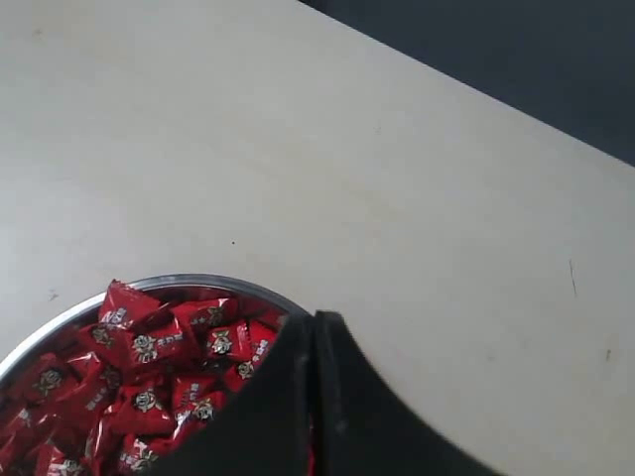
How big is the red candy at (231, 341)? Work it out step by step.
Physical size ~ 2.7 cm
Opposite edges: (205, 345), (248, 339)
Size in pixels = sqrt((248 - 205)**2 + (345 - 339)**2) = 43 px
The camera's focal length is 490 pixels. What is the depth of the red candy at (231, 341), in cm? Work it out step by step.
Depth = focal length * physical size / size in pixels = 490 * 2.7 / 43 = 30.8 cm
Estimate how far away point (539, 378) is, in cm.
32.7
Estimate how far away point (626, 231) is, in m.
0.390
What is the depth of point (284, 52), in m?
0.472
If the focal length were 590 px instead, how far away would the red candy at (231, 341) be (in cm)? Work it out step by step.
Depth = focal length * physical size / size in pixels = 590 * 2.7 / 43 = 37.0 cm
